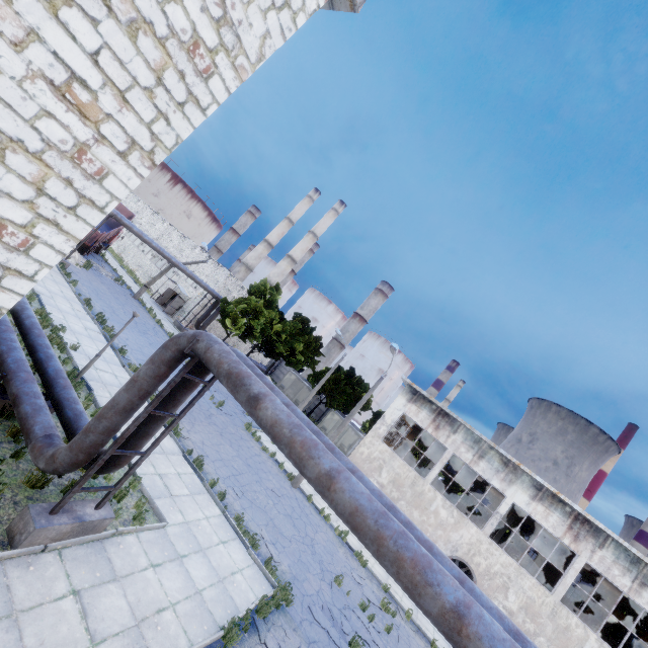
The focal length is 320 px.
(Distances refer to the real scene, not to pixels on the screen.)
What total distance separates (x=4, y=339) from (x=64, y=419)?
9.88 feet

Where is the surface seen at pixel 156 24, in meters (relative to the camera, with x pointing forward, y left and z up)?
(3.81, 1.97, 3.52)

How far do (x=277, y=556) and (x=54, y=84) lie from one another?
565 inches

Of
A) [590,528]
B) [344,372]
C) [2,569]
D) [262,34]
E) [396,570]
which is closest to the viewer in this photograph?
[396,570]

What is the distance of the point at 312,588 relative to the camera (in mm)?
12141

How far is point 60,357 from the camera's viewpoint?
1238cm

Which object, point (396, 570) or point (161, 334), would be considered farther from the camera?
point (161, 334)

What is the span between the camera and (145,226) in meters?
43.9

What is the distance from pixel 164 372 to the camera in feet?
23.1

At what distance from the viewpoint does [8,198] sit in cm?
372

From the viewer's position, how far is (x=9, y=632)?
5125 millimetres

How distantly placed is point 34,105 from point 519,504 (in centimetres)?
2556

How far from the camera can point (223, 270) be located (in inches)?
1425

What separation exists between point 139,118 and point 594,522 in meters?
25.9

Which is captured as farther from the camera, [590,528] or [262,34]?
[590,528]

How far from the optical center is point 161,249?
26531 millimetres

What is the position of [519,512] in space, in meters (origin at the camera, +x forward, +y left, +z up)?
(31.31, -18.93, -18.25)

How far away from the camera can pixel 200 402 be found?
66.0ft

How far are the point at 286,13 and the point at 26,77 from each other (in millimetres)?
3496

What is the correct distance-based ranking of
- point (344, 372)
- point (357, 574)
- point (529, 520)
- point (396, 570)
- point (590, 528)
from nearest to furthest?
1. point (396, 570)
2. point (357, 574)
3. point (590, 528)
4. point (529, 520)
5. point (344, 372)

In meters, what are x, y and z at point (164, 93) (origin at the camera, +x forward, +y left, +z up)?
(4.22, 2.08, 3.00)

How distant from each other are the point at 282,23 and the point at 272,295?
2775 cm
